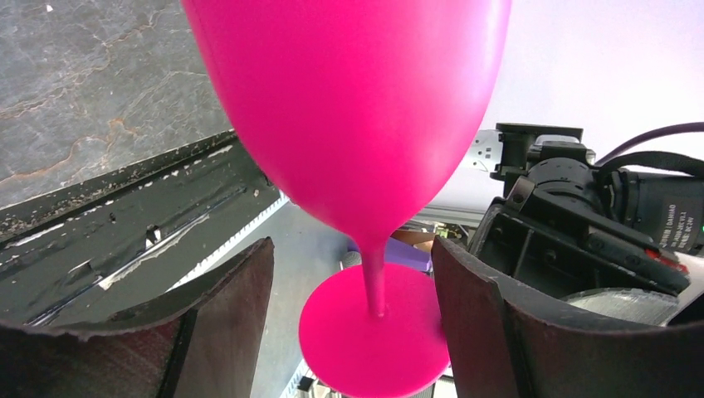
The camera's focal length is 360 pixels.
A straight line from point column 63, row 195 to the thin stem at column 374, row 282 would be 0.267 m long.
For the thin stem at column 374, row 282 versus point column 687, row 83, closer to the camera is the thin stem at column 374, row 282.
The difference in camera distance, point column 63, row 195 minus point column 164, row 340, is 0.210 m.
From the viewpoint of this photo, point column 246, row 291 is 0.111 m away.
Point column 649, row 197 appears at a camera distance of 0.242 m.
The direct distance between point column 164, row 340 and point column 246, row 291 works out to 0.047 m.
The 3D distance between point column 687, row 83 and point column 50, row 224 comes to 0.934 m.
